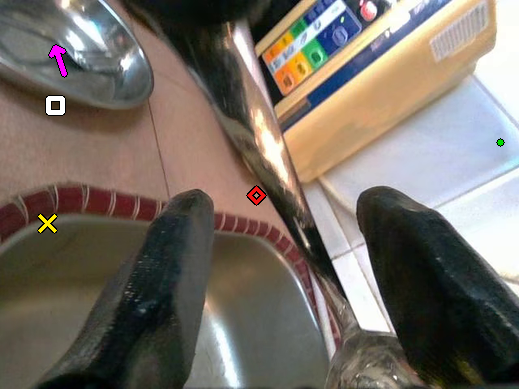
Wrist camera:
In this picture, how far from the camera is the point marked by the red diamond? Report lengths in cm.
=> The point marked by the red diamond sits about 39.4 cm away.
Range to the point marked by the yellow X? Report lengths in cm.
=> Looks like 19.9 cm.
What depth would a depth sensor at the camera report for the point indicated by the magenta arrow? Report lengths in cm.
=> That's 26.4 cm.
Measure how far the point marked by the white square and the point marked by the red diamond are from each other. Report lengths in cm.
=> It's about 22.6 cm.
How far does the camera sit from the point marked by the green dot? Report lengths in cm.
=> Its depth is about 37.4 cm.
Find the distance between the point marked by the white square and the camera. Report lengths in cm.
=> It's roughly 23.4 cm from the lens.
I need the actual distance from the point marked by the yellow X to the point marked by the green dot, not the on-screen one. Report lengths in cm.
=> Just about 45.1 cm.
